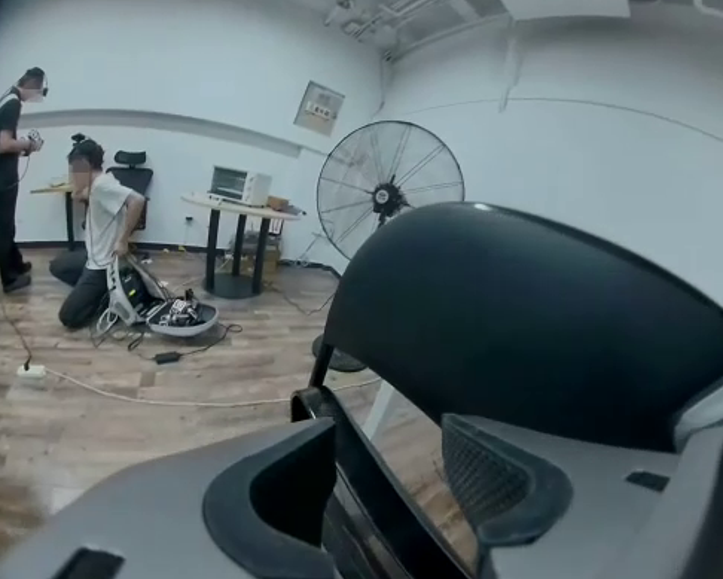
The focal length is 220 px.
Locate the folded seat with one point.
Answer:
(402, 555)

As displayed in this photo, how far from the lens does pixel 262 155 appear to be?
2458 millimetres

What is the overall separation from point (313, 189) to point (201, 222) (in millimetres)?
1446

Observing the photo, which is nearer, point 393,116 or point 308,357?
point 308,357

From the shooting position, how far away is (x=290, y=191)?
2.787 meters

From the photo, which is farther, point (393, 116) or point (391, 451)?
point (393, 116)

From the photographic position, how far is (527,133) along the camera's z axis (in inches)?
45.11

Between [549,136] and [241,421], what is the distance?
2.370 m

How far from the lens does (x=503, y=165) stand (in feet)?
4.280

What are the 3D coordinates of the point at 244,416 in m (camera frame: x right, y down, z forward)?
(-0.562, 0.576, 0.911)

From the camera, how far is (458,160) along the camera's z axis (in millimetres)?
1624

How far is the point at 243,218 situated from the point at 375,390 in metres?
2.013

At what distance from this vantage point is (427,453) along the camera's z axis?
37.34 inches

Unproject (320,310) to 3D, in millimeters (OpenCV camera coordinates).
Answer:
(-389, 194, 2125)

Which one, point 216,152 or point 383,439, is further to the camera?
point 216,152

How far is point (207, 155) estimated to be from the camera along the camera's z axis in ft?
7.143

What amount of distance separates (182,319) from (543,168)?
8.026 ft

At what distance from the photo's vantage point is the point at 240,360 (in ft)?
4.048
